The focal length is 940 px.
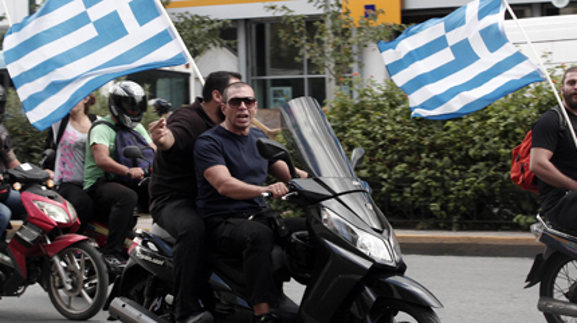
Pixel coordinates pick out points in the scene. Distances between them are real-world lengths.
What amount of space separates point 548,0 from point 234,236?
74.5 feet

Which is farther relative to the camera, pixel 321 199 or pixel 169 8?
pixel 169 8

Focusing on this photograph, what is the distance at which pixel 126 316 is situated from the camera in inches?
205

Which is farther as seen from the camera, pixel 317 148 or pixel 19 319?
pixel 19 319

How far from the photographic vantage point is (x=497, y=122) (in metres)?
10.6

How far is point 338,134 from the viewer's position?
1163cm

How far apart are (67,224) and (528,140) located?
3.43 metres

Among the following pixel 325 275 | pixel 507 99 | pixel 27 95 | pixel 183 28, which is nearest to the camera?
pixel 325 275

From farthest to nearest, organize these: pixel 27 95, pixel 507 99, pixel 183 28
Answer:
pixel 183 28 > pixel 507 99 > pixel 27 95

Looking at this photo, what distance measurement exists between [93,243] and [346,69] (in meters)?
11.8

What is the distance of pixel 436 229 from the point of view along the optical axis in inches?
434

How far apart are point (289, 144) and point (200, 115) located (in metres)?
0.67

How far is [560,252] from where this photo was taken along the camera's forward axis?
19.9ft

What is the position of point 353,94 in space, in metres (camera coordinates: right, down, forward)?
(0.83, -0.85, 12.02)

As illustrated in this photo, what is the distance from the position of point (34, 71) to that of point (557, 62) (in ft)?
37.2

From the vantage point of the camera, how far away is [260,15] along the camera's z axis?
3015 cm

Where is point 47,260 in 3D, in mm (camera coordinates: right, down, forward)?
(-1841, 761, 7137)

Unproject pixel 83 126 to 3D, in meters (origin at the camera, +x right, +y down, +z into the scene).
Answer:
(-1.76, -0.30, 8.02)

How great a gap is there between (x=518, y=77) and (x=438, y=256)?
3718 millimetres

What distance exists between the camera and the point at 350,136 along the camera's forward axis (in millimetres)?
11352

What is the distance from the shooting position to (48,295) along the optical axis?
293 inches

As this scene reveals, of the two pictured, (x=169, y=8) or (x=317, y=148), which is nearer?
(x=317, y=148)

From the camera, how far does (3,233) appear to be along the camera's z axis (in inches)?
285
